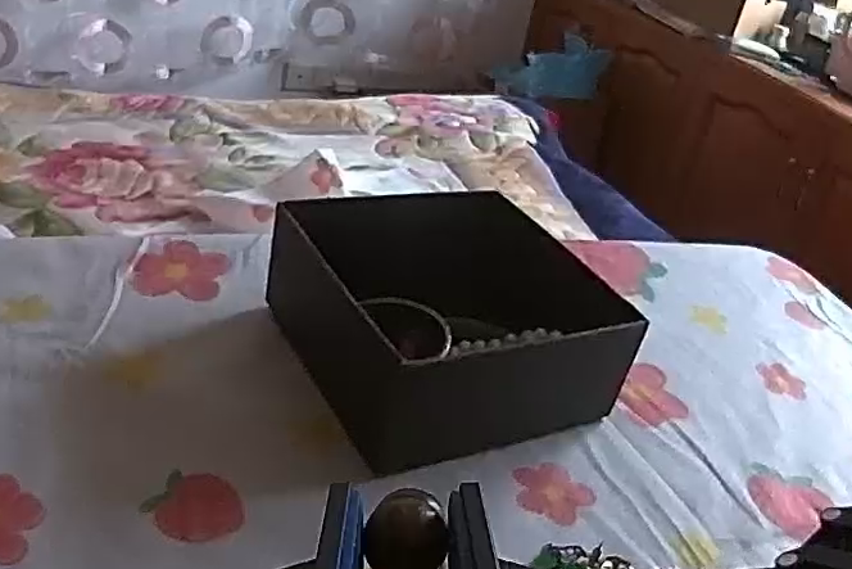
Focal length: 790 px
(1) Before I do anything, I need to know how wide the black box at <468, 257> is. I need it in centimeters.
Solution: 14.5 centimeters
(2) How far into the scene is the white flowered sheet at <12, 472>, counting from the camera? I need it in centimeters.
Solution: 26.6 centimeters
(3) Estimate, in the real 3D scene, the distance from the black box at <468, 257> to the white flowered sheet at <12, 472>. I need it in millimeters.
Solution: 252 millimeters
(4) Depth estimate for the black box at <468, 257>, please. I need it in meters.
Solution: 0.418 meters
